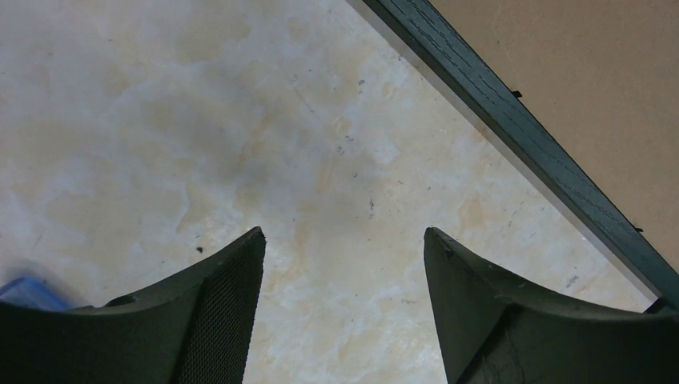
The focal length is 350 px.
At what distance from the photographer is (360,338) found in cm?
21.9

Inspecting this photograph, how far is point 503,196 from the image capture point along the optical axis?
203 mm

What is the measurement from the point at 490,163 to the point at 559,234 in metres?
0.075

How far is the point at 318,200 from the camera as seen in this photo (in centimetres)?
18.3

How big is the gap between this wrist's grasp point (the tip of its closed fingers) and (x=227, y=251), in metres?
0.053

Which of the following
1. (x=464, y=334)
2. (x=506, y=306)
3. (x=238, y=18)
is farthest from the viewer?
(x=238, y=18)

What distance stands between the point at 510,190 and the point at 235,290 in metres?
0.166

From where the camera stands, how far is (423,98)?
0.176 meters

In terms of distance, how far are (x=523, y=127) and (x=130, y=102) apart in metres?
0.188

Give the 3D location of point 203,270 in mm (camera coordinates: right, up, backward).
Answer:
(-39, -22, -96)

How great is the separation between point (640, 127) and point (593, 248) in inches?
3.26

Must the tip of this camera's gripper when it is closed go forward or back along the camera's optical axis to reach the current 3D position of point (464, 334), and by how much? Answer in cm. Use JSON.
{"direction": "back", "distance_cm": 5.3}

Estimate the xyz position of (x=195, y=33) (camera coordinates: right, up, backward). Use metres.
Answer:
(-0.065, 0.069, -0.148)

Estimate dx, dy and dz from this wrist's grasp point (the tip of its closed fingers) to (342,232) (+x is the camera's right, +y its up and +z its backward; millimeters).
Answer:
(-2, -3, -43)

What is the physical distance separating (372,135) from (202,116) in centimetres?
8.2

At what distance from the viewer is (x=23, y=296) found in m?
0.169

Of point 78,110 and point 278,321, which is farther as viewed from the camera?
point 278,321

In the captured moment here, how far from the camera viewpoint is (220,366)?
0.309 ft

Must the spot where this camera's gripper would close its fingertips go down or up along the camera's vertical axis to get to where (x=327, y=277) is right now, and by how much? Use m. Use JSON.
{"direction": "down", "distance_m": 0.030}

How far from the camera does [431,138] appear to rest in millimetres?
183

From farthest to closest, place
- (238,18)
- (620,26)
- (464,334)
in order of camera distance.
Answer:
1. (620,26)
2. (238,18)
3. (464,334)

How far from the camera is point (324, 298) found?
0.204m

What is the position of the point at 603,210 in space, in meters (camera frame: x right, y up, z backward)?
(0.153, -0.011, -0.204)

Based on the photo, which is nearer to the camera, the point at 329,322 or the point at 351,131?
the point at 351,131

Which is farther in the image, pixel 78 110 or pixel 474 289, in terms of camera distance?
pixel 78 110

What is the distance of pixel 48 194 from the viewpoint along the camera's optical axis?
159mm

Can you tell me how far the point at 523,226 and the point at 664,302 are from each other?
0.475 feet
